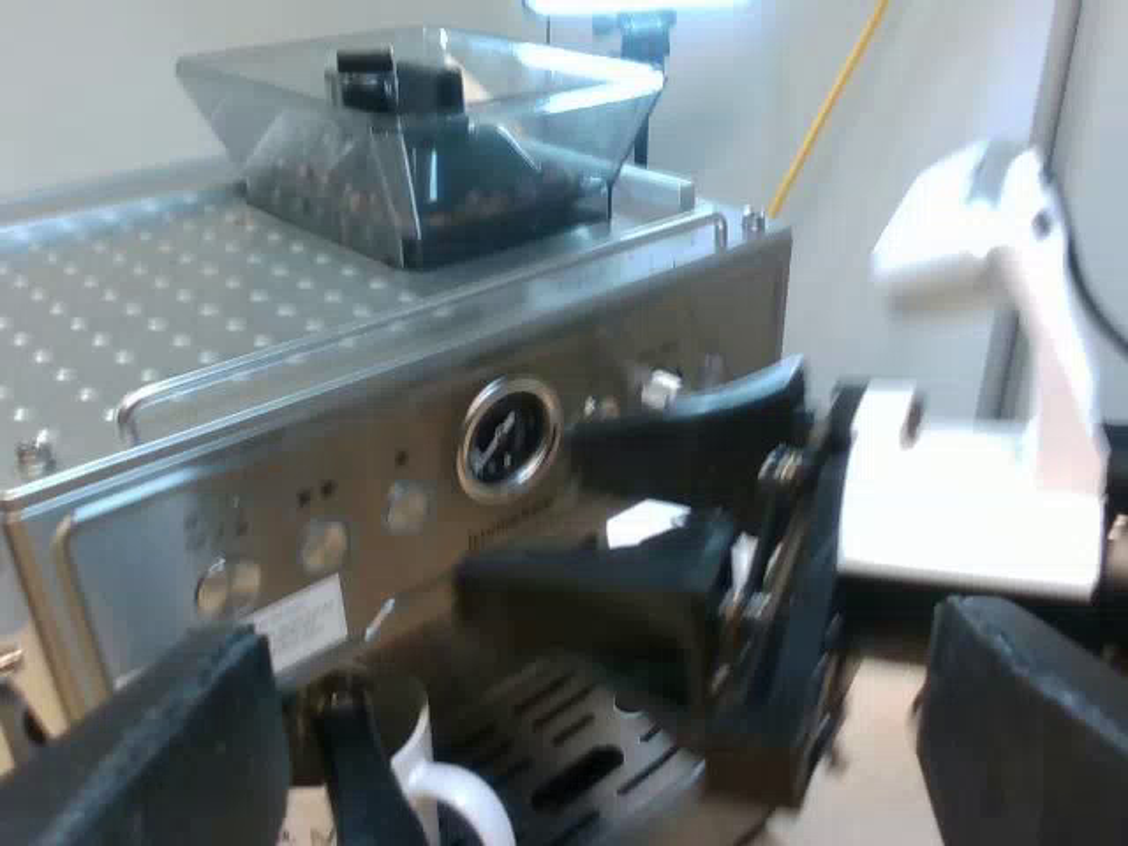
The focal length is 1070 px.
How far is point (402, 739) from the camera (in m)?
0.42
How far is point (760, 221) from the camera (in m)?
0.42
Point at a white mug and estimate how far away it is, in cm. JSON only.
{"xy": [429, 776], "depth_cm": 41.9}
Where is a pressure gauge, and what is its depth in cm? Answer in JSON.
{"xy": [510, 437], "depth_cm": 36.2}
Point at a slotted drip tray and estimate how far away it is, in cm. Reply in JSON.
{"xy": [564, 741], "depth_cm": 54.4}
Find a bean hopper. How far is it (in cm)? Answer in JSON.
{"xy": [423, 133], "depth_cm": 35.8}
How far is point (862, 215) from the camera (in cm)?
136.7
